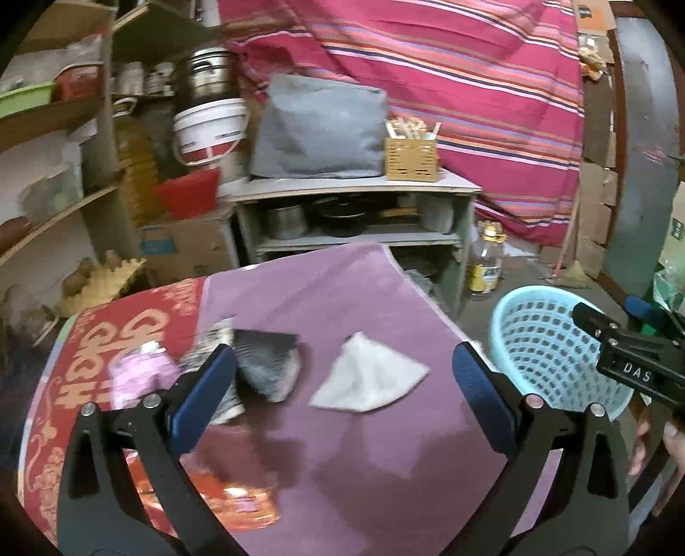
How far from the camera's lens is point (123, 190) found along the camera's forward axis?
570mm

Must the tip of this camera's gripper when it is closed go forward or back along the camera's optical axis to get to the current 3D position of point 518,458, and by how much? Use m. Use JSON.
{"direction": "back", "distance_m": 0.090}

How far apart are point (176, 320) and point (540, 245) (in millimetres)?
1788

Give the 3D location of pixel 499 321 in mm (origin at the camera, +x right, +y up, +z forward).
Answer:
(194, -61, 280)

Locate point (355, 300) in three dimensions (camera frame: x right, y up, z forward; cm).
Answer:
(1.8, -3.9, 37.3)

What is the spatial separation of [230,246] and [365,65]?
860 millimetres

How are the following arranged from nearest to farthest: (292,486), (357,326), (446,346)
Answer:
(292,486) → (446,346) → (357,326)

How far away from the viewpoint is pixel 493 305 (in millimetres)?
1058

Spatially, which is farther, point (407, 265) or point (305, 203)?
point (407, 265)

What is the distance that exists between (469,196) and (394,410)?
2.335 ft

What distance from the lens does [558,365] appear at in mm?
336

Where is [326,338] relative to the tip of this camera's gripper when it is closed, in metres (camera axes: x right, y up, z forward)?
(-0.018, -0.045, 0.183)

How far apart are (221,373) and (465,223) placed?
0.85m

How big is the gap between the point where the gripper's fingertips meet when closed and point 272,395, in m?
0.13

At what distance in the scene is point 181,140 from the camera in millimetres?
770

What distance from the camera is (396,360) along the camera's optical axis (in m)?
0.26

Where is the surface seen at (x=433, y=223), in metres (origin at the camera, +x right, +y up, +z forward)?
(0.312, 0.171, 0.861)

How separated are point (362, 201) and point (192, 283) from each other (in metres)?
0.64

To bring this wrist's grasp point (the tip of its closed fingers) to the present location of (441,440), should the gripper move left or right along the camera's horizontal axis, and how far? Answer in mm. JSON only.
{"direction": "right", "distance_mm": 88}

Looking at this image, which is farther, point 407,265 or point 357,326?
point 407,265

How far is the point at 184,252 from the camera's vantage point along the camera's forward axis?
69.0 centimetres

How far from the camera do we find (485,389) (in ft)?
0.24

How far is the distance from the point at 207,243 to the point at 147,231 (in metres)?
0.24

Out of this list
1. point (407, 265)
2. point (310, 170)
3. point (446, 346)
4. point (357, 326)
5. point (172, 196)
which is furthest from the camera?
point (407, 265)

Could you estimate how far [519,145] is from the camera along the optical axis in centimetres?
93.5

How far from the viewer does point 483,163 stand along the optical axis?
0.99 meters
